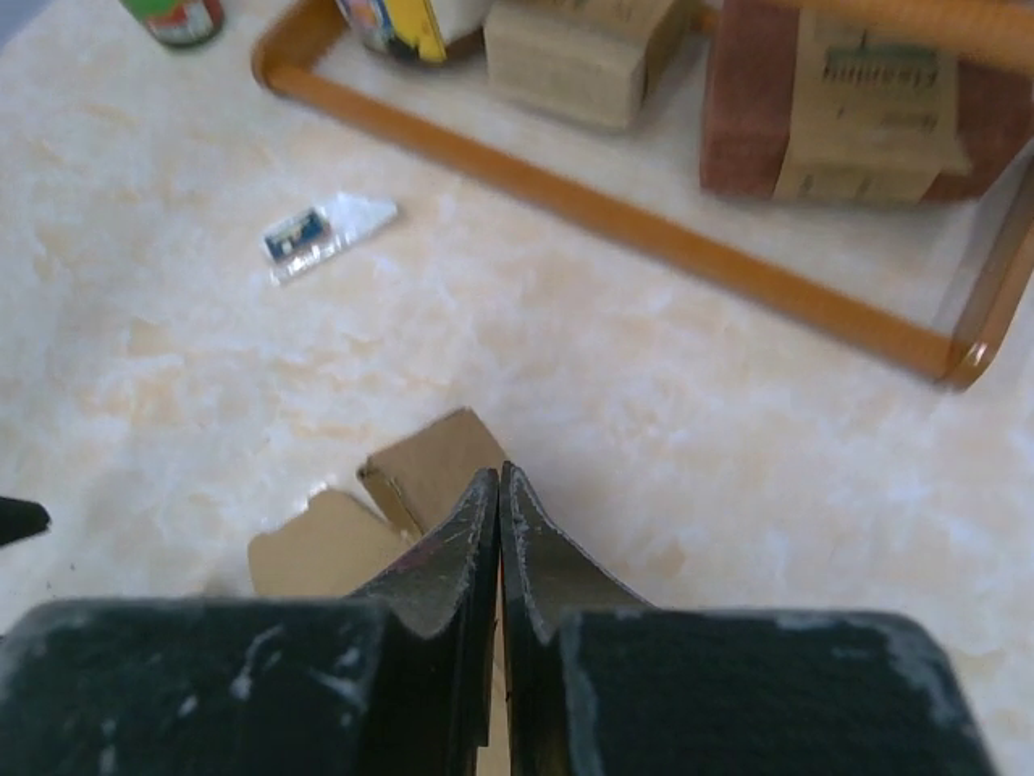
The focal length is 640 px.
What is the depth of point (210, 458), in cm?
37.1
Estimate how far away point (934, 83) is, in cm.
30.7
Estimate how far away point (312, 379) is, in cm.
38.1
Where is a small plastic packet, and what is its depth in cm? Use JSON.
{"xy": [314, 235], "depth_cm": 41.0}
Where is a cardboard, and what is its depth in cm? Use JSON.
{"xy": [584, 60], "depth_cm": 36.0}
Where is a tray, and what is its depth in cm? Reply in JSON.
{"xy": [928, 319], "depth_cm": 34.4}
